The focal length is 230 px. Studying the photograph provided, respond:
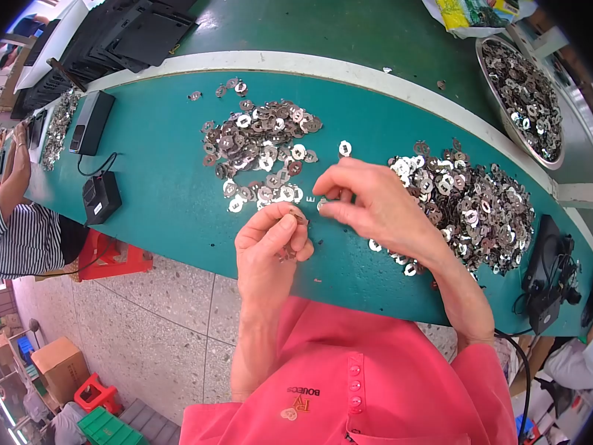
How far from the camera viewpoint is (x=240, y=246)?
0.774ft

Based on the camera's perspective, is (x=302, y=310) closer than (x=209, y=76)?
No

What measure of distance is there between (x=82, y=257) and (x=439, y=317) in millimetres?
1142

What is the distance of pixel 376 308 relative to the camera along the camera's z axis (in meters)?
0.279

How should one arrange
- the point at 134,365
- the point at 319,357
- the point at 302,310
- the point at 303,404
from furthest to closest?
the point at 134,365
the point at 302,310
the point at 319,357
the point at 303,404

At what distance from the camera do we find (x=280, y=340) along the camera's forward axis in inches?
14.10

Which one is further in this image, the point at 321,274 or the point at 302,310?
the point at 302,310

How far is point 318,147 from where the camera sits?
10.79 inches

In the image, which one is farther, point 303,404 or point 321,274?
point 321,274

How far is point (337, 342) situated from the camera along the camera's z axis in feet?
1.029

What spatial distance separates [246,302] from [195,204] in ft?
0.505

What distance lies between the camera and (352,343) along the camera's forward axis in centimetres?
30.0

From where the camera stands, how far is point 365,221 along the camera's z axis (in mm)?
204

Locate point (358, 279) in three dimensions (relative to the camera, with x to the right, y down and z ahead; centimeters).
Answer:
(8.0, 7.1, 27.7)

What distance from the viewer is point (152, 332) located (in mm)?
1154

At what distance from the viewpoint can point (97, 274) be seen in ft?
2.312

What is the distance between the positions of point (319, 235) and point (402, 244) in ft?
0.382

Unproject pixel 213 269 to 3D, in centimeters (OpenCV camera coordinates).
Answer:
(-11.4, 6.3, 29.3)

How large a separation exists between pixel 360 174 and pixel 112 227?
401mm

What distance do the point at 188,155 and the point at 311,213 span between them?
0.190m

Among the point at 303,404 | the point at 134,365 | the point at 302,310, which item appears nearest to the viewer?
the point at 303,404

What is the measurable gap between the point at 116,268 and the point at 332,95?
1178 mm

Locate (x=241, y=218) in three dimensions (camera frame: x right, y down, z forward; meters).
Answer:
(-0.071, -0.006, 0.287)
